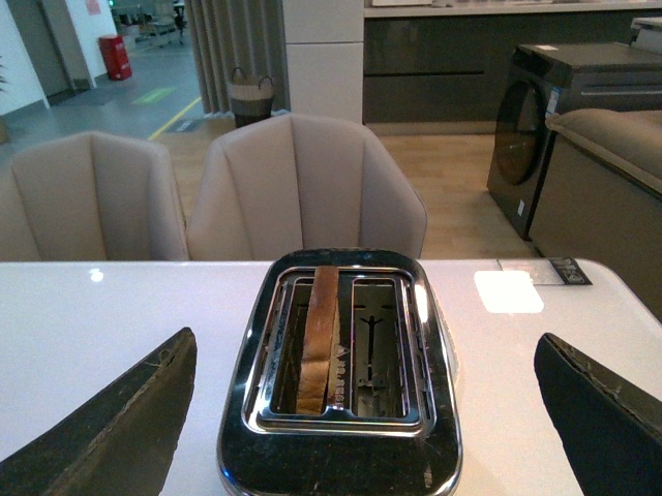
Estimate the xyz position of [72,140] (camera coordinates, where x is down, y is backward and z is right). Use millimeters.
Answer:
(-233, -841, -532)

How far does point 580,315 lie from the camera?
23.78 inches

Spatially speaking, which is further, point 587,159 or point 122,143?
point 587,159

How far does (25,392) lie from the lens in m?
0.510

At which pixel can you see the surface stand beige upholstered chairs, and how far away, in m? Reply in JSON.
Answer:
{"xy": [301, 186], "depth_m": 0.904}

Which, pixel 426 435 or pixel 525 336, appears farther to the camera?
pixel 525 336

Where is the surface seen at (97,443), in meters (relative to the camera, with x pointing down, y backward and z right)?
(0.030, -0.064, -0.037)

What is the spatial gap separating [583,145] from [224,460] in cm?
173.4

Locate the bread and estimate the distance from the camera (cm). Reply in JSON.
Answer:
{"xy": [319, 335], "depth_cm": 27.2}

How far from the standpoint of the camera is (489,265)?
2.319 feet

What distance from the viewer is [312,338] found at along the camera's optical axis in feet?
0.890

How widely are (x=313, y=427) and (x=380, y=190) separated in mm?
682

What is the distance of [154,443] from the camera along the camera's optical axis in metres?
0.081

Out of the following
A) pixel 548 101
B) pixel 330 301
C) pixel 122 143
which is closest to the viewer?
pixel 330 301

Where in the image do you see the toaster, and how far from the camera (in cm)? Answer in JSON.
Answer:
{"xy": [341, 383], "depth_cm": 27.3}

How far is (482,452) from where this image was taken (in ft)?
1.393

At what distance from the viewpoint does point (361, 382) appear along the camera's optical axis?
44.3 centimetres

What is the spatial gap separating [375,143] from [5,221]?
2.539ft

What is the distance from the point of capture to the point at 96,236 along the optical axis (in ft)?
2.899
